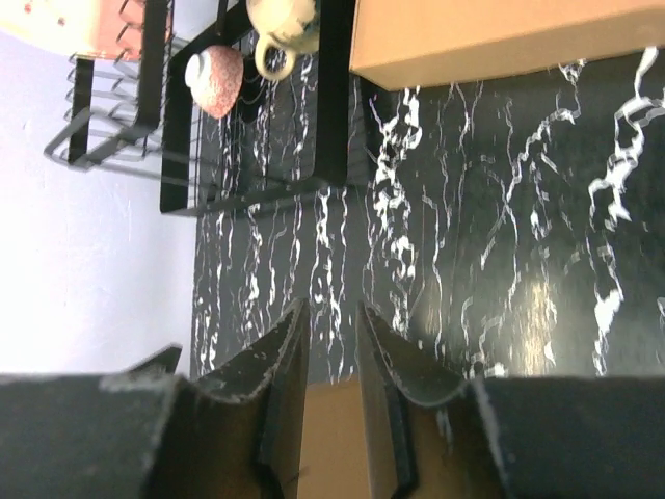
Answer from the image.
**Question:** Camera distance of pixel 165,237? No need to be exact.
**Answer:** Approximately 80 centimetres

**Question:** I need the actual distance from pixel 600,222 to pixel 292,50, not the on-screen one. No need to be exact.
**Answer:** Approximately 39 centimetres

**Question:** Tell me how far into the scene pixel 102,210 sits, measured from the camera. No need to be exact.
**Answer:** Approximately 72 centimetres

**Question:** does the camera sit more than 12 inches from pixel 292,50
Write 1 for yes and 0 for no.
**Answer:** 1

